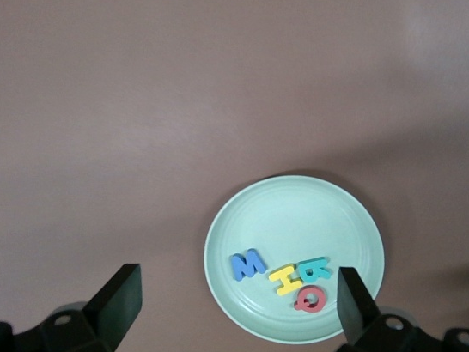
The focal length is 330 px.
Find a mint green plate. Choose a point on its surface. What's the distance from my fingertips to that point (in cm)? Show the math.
Where the fingertips would meet: pixel (240, 283), depth ≈ 16.4 cm
Mint green plate: pixel (295, 218), depth ≈ 37.8 cm
Forward = object depth - fingertip depth = 37.8 - 16.4 = 21.4 cm
Right of the fingertips ≈ 5.0 cm
Down from the fingertips ≈ 0.7 cm
Total distance = sqrt(forward^2 + right^2 + down^2) = sqrt(21.4^2 + 5.0^2 + 0.7^2) = 22.0 cm
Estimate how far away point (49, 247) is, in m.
0.412
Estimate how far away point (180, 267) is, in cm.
40.3
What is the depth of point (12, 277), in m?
0.422
